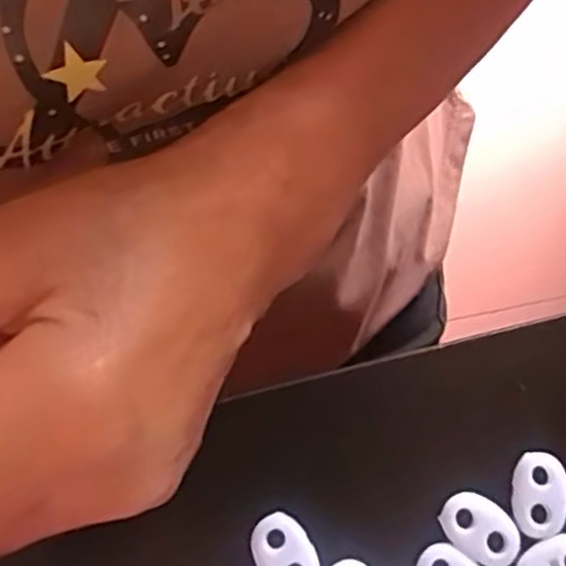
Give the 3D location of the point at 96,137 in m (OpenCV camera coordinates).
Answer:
(-0.055, -0.044, 0.230)

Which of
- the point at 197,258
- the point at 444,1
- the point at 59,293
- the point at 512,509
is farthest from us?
the point at 444,1

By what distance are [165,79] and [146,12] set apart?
22mm

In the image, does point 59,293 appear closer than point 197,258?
Yes

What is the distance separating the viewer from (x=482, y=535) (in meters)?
0.21

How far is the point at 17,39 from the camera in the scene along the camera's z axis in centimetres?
19.1

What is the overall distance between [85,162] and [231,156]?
0.202 feet

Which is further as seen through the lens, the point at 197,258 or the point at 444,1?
the point at 444,1

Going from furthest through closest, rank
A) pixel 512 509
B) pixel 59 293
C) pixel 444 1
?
1. pixel 444 1
2. pixel 512 509
3. pixel 59 293

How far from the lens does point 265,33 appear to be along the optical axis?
0.21 meters

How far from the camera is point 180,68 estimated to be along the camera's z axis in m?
0.21

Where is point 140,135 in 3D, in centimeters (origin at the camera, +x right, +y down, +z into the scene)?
(-4.3, -4.5, 23.5)

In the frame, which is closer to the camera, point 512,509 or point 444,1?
point 512,509

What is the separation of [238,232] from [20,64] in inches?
2.70

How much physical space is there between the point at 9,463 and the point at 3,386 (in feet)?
0.05

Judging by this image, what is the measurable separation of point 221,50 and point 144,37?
0.074 feet

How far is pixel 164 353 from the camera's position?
6.93 inches

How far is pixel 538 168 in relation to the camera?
1.19 metres

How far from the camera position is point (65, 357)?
0.531ft

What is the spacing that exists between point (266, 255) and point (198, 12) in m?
0.06

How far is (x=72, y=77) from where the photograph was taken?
19.8 centimetres

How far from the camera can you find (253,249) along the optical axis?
20.0 centimetres

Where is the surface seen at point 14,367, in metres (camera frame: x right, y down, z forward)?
(-0.053, 0.016, 0.161)
